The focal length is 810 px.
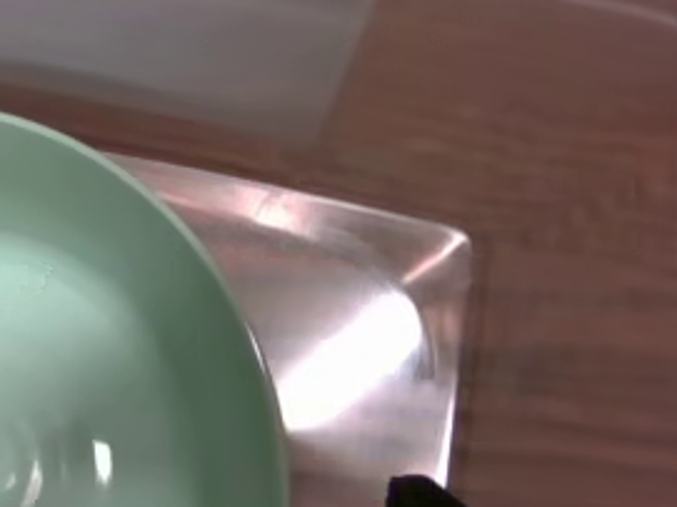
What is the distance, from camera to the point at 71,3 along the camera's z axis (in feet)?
0.439

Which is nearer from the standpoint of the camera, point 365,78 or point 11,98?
point 11,98

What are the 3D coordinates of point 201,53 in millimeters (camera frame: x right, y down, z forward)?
(-25, -37, 149)

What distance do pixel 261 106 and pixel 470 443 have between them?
0.276ft

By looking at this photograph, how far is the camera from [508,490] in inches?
7.20

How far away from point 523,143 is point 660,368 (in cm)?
5.7

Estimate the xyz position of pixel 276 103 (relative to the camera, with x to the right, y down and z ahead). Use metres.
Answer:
(-0.013, -0.031, 0.168)

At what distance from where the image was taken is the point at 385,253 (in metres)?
0.190

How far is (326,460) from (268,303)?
36 millimetres

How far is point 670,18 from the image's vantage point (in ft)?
0.695

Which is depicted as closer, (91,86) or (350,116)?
(91,86)

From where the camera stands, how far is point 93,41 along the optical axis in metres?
0.147

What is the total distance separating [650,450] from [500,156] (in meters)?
0.070

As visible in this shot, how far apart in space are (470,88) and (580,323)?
0.193 feet

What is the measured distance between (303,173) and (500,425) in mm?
69

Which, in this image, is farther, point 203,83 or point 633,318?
point 633,318

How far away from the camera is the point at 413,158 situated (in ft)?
0.645

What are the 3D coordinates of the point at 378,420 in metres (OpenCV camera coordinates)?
(0.008, 0.036, 0.181)

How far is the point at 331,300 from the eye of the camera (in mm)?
185

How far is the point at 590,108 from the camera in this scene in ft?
0.676

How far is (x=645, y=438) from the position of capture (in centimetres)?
19.0
